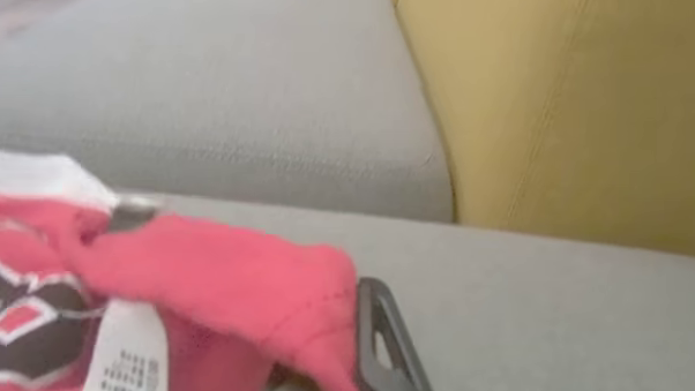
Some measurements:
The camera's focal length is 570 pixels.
(1) What's the distance from my viewpoint to the spot at pixel (207,183)? Measure in mm. Answer in JSON.
Solution: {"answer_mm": 536}
(2) What distance is the spot at pixel (251,213) from the camera at? Measure in mm. Answer in JSON.
Solution: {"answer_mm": 383}
(3) farther from camera: the spot at pixel (611,220) than the spot at pixel (240,96)? Answer in JSON.
Solution: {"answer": false}
(4) What is the depth value of the spot at pixel (34,335)? Measure in mm. Answer in JSON.
Solution: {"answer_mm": 145}
(5) what depth is the spot at pixel (629,117) at
Measure in mm. Answer in JSON.
Solution: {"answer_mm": 459}
(6) What is the Euclidean distance between the spot at pixel (240,96) and the spot at pixel (629,117)? Measure in mm. Answer in JSON.
Solution: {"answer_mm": 361}
(7) how far is it the spot at pixel (418,209) to the spot at pixel (207,183)
Measure in mm. Answer in JSON.
Solution: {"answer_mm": 209}
